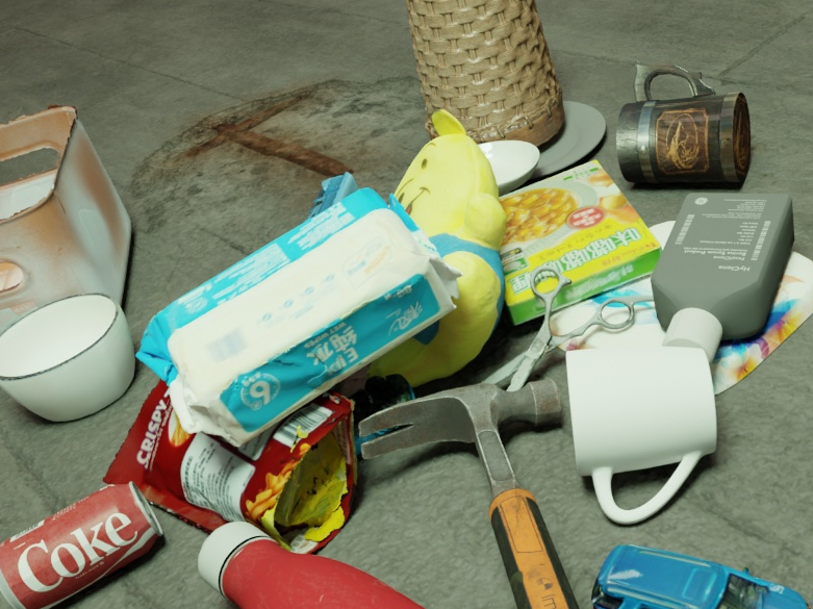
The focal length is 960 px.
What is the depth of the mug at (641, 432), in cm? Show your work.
Opposite edges: (639, 346), (639, 523)
True span ≈ 11.3 cm
Span in pixels = 523 − 346 = 177 px
Distance = focal length × true span / span in pixels = 960 × 11.3 / 177 = 61.3 cm
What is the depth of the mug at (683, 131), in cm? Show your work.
Opposite edges: (616, 126), (750, 125)
True span ≈ 12.3 cm
Span in pixels = √((750 − 616)² + (126 − 125)²) = 134 px
Distance = focal length × true span / span in pixels = 960 × 12.3 / 134 = 88.1 cm
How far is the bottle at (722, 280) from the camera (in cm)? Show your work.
Opposite edges: (716, 193), (716, 352)
True span ≈ 11.6 cm
Span in pixels = 352 − 193 = 159 px
Distance = focal length × true span / span in pixels = 960 × 11.6 / 159 = 70.0 cm
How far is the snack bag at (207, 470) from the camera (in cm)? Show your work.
Opposite edges: (127, 433), (355, 487)
True span ≈ 16.5 cm
Span in pixels = √((355 − 127)² + (487 − 433)²) = 234 px
Distance = focal length × true span / span in pixels = 960 × 16.5 / 234 = 67.7 cm
